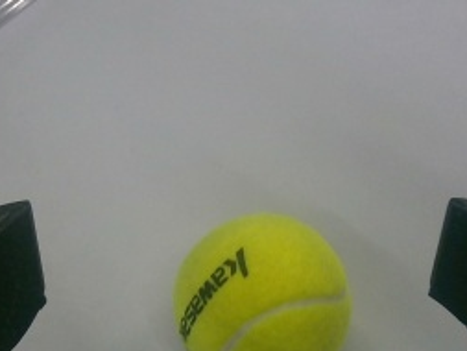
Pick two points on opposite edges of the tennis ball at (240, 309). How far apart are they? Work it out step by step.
Physical size ≈ 6.0 cm
Opposite edges: (178, 325), (346, 283)
Size in the image = √((346 − 178)² + (325 − 283)²) = 173 px
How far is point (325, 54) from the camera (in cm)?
24.2
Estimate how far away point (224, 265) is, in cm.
13.2
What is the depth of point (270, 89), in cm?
23.8
